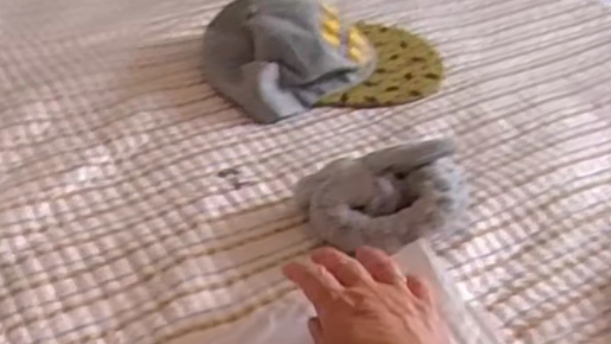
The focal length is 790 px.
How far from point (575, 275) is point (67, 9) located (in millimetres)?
642

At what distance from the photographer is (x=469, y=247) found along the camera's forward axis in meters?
0.622

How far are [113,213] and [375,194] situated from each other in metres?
0.205

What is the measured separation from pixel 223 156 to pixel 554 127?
32.6 cm

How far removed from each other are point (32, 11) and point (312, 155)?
420mm

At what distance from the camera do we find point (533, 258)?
2.057 ft

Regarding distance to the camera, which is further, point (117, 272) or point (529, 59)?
point (529, 59)

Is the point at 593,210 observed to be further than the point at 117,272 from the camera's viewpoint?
Yes

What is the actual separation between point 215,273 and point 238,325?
54 millimetres

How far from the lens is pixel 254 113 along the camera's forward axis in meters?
0.743

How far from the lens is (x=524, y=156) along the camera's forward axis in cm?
73.1

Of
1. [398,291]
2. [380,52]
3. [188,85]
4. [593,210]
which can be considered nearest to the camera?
[398,291]

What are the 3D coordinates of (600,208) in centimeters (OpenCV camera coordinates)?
(24.6, 3.2, 68.5)

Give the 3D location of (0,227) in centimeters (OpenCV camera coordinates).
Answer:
(-23.0, 4.2, 57.3)

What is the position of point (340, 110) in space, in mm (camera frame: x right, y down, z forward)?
(32, -58, 777)

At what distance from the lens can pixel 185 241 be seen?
584 mm

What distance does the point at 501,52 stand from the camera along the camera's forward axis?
92.2cm

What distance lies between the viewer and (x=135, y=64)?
2.688ft

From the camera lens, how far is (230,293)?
1.835ft

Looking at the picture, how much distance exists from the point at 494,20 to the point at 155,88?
44.6cm

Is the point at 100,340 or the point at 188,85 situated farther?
the point at 188,85

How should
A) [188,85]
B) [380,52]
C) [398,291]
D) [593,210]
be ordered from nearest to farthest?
[398,291] < [593,210] < [188,85] < [380,52]

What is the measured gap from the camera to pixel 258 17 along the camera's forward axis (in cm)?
79.8
